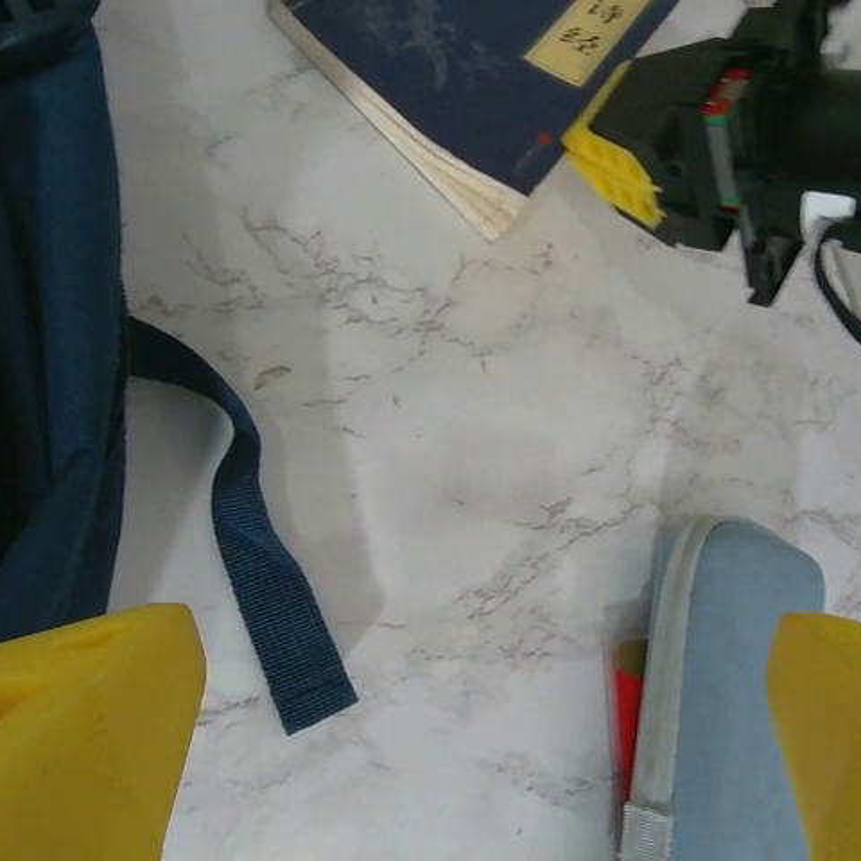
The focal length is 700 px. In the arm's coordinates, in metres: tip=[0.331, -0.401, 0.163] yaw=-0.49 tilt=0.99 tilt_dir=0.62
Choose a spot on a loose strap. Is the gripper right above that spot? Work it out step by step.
Loose strap: at (277, 592)
Going straight down, the gripper lands at: (209, 654)
Error right in the image ≈ 0.015 m
Error up in the image ≈ 0.018 m
Image right, in the arm's axes = (cos(yaw), sin(yaw)) = (cos(-0.49), sin(-0.49)) = (0.882, -0.471)
Image up, in the arm's axes = (-sin(yaw), cos(yaw)) = (0.471, 0.882)
Move = error right × image right + error up × image up = 0.015 × (0.882, -0.471) + 0.018 × (0.471, 0.882) = (0.022, 0.009) m
Target = tip + move = (0.331, -0.401) + (0.022, 0.009) = (0.353, -0.392) m
Length of the move = √(0.022² + 0.009²) = 0.024 m
Lined up (within 0.02 m)? 0.024 ≥ 0.02, so no
